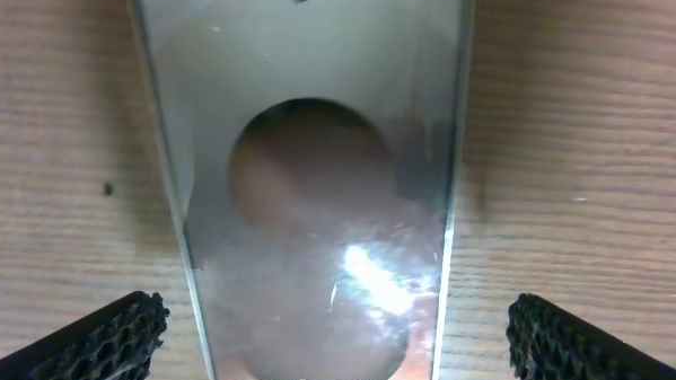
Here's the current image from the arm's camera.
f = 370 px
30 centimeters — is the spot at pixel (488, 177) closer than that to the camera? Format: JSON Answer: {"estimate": true}
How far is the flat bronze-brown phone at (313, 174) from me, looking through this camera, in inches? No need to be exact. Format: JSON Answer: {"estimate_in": 4}
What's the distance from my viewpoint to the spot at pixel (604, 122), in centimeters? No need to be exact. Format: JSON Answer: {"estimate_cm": 10}
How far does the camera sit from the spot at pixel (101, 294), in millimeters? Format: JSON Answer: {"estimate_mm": 119}
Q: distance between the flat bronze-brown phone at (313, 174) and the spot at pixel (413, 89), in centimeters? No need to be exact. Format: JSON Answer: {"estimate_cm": 3}
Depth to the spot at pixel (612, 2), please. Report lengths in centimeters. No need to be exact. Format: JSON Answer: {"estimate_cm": 9}
